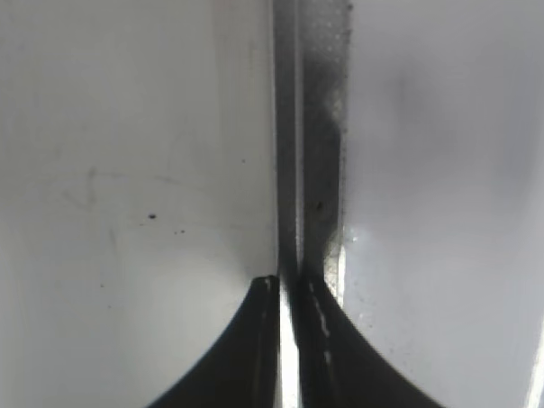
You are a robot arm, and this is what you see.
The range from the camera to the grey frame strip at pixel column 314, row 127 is 90 mm.
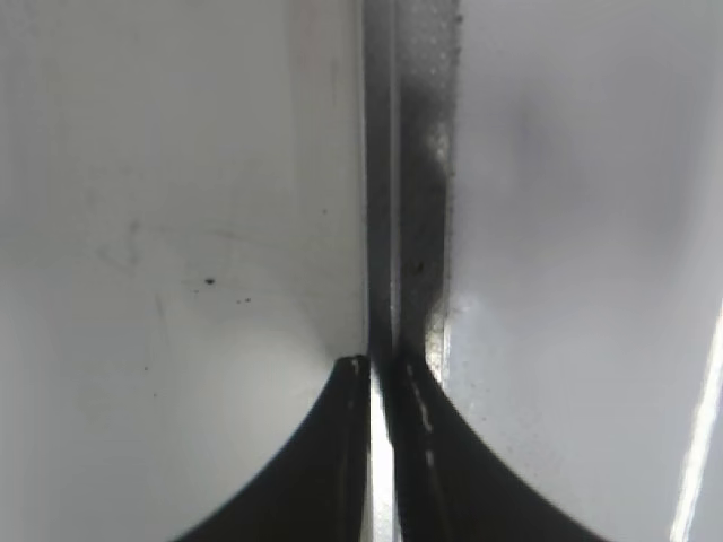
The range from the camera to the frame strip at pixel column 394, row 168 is 92 mm.
